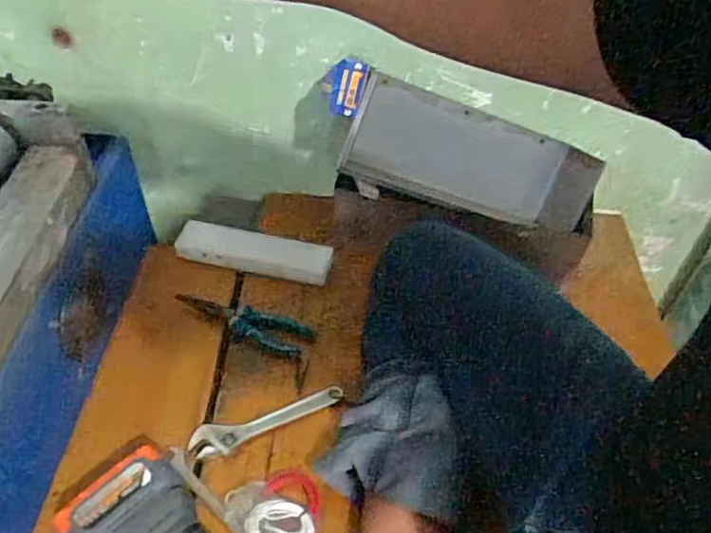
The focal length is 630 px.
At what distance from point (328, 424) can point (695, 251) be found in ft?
2.488

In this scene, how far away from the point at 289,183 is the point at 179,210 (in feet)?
0.674

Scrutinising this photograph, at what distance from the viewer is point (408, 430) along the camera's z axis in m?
0.649

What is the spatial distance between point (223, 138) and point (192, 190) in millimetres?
125

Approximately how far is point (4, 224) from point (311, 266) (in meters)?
0.417

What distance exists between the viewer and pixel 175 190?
42.51 inches

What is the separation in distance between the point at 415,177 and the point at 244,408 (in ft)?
1.348

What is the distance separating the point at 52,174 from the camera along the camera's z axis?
27.61 inches

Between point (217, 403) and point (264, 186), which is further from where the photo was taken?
point (264, 186)

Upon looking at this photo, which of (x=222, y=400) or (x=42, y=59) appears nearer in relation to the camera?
(x=222, y=400)

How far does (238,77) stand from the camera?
0.906 meters

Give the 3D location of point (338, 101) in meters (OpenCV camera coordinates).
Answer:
(-0.021, -0.202, 0.771)

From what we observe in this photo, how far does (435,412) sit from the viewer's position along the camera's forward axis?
2.123 feet

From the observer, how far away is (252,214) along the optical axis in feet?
3.540

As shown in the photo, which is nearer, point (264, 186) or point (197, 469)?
point (197, 469)

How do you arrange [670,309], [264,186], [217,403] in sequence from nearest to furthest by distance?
[217,403] → [264,186] → [670,309]

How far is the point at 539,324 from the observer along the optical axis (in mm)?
680

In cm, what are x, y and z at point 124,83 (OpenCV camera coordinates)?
(-34.3, -27.1, 93.3)

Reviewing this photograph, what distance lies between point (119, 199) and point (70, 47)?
0.761ft

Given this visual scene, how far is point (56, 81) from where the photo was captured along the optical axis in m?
0.928

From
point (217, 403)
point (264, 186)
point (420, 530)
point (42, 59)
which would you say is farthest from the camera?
point (264, 186)

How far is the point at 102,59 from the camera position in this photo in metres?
0.894

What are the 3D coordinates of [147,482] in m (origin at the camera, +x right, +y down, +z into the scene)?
(-0.210, 0.218, 0.634)
